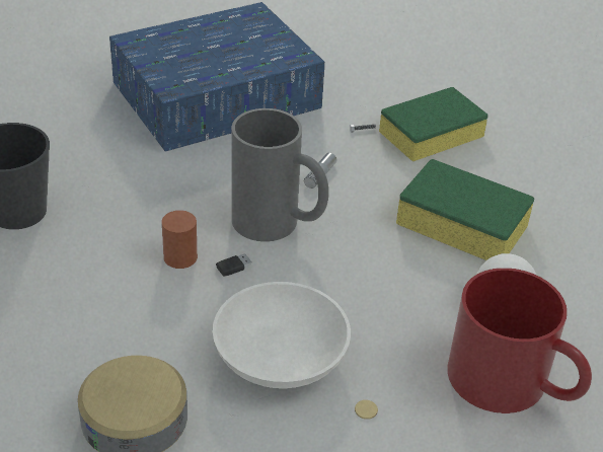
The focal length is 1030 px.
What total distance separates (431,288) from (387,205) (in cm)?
12.6

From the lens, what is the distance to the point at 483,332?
0.807 meters

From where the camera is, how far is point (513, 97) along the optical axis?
122.3 cm

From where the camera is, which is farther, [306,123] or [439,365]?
[306,123]

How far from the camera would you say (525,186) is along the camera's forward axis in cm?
109.1

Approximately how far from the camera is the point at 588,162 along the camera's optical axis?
1.130 metres

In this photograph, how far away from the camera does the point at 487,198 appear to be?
39.83 inches

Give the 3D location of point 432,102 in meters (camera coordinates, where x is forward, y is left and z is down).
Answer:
(1.150, -0.146, -0.138)

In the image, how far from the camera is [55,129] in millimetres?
1133

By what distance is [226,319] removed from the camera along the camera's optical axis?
89.2 centimetres

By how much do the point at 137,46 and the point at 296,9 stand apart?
0.288 m

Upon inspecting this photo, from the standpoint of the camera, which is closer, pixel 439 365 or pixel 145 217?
pixel 439 365

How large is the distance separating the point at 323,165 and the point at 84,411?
40.2 centimetres

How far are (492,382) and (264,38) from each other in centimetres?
52.5

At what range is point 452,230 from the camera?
3.273 feet

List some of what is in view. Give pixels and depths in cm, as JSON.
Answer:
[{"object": "cylinder", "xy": [179, 239], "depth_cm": 94.7}, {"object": "battery", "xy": [326, 163], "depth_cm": 108.5}, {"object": "mug", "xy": [271, 175], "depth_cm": 95.3}, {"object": "coin", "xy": [366, 409], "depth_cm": 84.8}]

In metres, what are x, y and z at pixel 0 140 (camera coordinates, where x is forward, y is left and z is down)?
(1.005, 0.293, -0.083)
